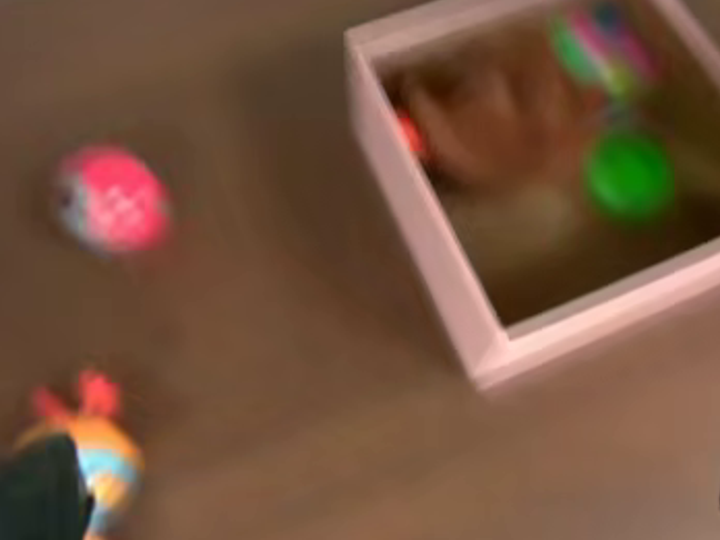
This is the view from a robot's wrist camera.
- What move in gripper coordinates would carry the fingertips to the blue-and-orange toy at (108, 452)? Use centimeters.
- The gripper should go 15.9 centimeters to the left, 18.5 centimeters down and 18.9 centimeters forward.
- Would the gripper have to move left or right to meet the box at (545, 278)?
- Should be right.
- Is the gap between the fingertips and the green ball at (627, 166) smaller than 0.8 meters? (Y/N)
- Y.
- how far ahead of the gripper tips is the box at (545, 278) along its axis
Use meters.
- 0.298 meters.
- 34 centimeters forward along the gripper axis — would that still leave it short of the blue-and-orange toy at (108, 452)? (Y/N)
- N.
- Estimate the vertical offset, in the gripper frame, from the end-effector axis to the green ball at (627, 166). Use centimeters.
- The up/down offset of the green ball at (627, 166) from the tool axis, in the tool frame, is 8.5 centimeters down.
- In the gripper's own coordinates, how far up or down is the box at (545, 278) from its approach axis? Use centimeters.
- The up/down offset of the box at (545, 278) from the tool axis, in the gripper's own frame, is 14.4 centimeters down.
